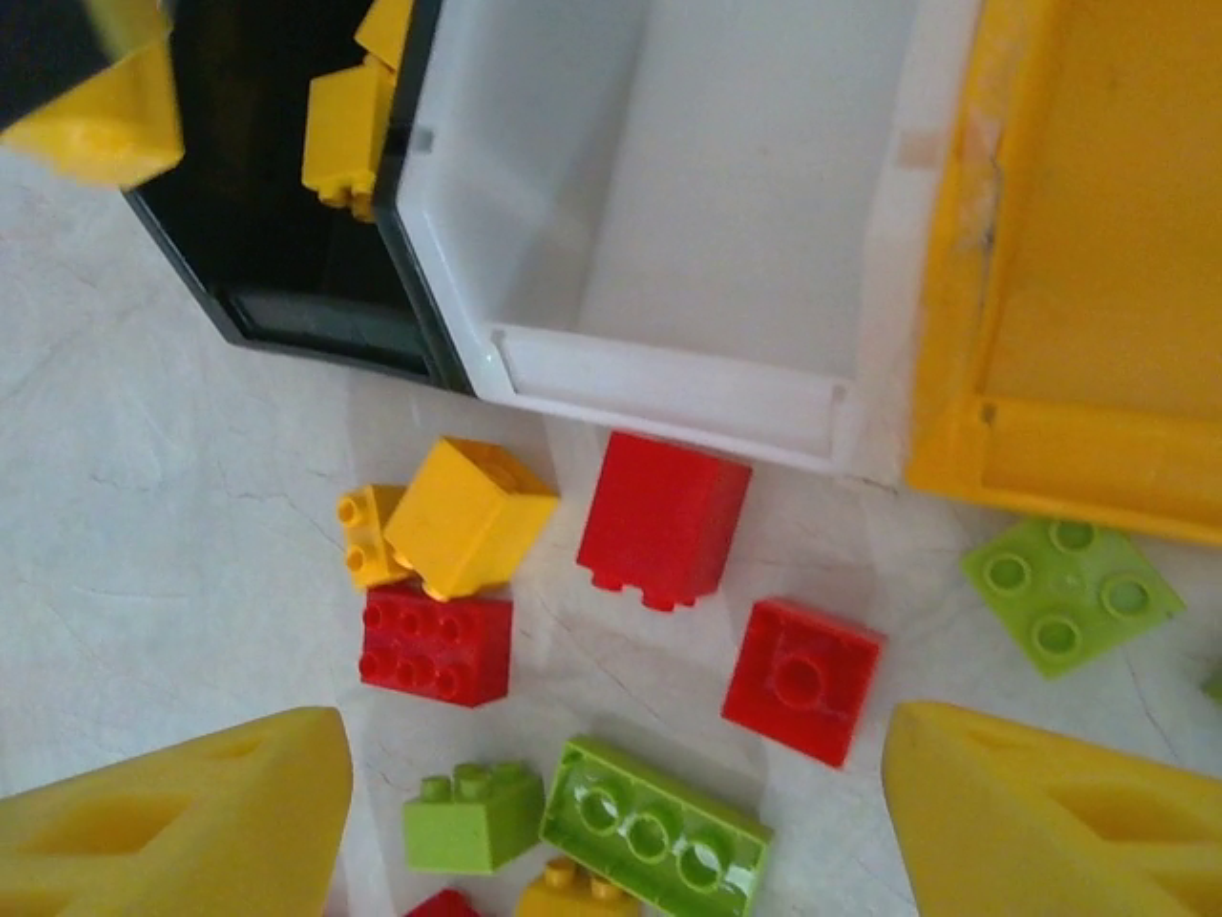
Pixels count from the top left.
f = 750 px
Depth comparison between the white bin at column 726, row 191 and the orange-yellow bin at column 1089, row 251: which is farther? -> I'd go with the white bin.
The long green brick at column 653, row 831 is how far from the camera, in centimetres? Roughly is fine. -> Estimated at 21 centimetres.
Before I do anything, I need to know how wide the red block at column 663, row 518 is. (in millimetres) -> Somewhere near 41 millimetres.
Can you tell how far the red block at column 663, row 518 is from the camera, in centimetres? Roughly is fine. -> The depth is 19 centimetres.
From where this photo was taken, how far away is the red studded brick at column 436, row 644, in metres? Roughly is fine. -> Depth: 0.24 metres.
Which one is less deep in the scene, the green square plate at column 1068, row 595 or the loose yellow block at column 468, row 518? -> Going with the green square plate.
